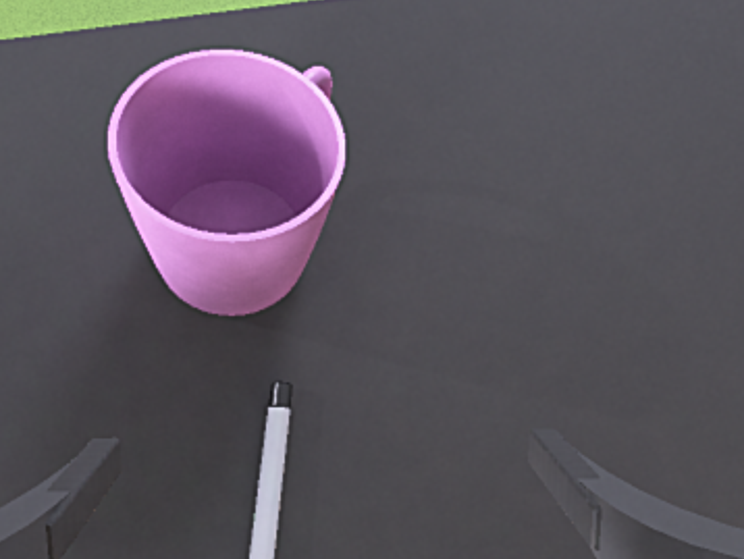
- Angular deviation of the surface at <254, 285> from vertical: 2 deg
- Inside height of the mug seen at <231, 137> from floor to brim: 10.2 cm
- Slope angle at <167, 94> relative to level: 90 deg
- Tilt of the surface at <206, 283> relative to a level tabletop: 88 deg
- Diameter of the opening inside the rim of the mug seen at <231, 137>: 9.1 cm
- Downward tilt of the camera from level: 65 deg
